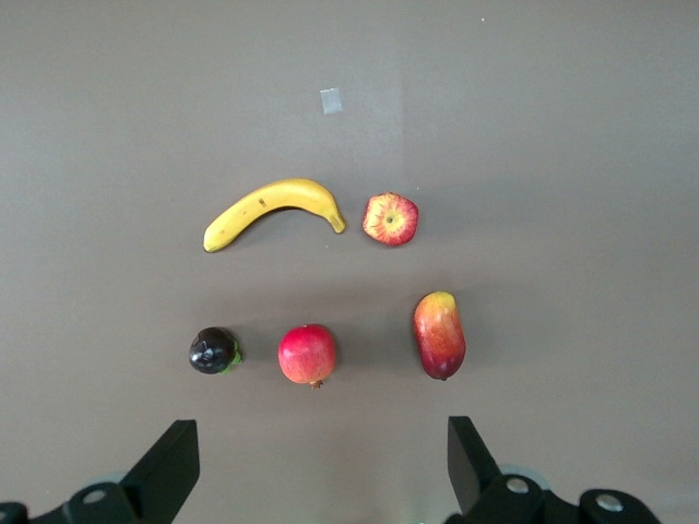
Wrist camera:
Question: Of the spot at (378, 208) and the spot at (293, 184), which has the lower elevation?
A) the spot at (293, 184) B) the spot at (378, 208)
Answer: A

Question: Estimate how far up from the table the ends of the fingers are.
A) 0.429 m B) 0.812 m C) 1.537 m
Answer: A

